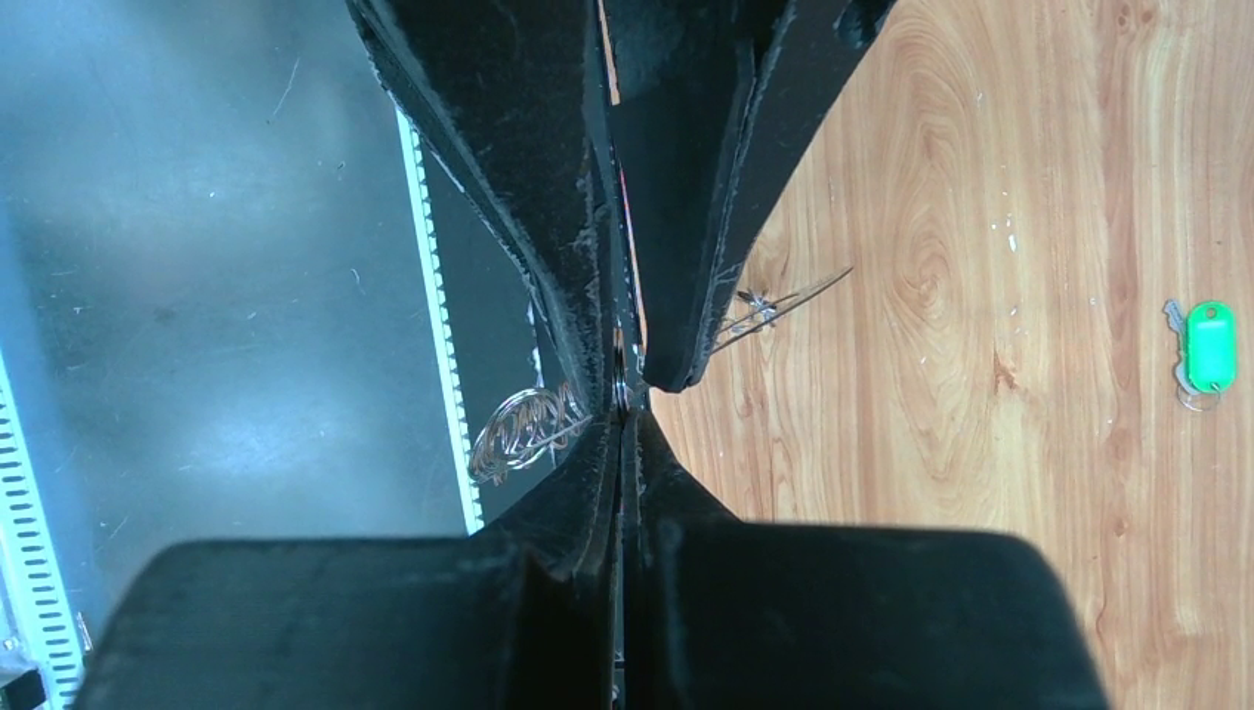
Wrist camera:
Check the length of the green key. A rough figure will do.
Answer:
about 5cm
Estimate depth: the green key. A rough figure will do.
Answer:
about 33cm
